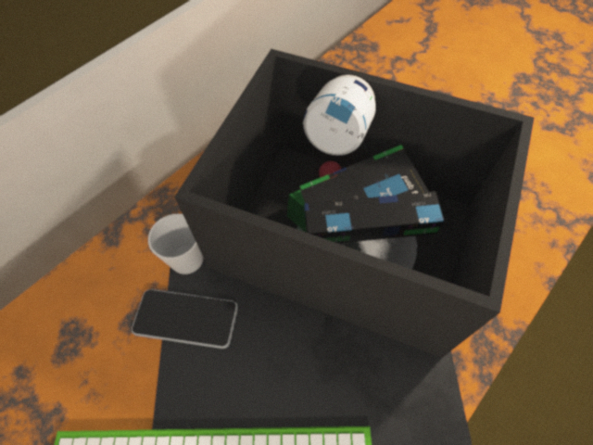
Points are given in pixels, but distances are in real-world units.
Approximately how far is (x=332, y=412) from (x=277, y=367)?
0.331 ft

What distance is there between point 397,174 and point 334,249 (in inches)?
9.15

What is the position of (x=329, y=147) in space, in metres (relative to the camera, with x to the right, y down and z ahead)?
(0.047, -0.107, 0.610)

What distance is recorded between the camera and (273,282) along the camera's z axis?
2.144ft

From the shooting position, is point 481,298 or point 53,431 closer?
point 481,298

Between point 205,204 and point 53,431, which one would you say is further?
point 53,431

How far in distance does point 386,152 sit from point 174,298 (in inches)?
16.42

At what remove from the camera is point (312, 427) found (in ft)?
1.923

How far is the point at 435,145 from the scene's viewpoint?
684mm

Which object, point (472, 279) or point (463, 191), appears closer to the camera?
point (472, 279)

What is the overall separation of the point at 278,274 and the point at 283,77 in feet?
1.052

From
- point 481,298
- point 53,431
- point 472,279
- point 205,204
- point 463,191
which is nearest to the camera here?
point 481,298

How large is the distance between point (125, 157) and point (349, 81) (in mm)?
523

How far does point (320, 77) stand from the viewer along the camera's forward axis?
660 mm

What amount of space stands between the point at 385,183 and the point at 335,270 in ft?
0.665

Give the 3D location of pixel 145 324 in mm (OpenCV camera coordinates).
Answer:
(-238, 161, 667)

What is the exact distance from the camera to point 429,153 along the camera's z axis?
70.5cm

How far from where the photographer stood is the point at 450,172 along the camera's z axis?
72.3 cm

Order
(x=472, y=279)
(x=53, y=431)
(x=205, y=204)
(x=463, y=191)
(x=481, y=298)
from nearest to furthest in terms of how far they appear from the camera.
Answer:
(x=481, y=298), (x=205, y=204), (x=472, y=279), (x=53, y=431), (x=463, y=191)

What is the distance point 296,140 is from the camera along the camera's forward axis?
81.3cm

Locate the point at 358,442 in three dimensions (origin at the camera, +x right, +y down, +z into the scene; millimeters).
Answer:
(83, 297, 573)

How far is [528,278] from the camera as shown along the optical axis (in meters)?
0.706

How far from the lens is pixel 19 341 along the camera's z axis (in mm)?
667
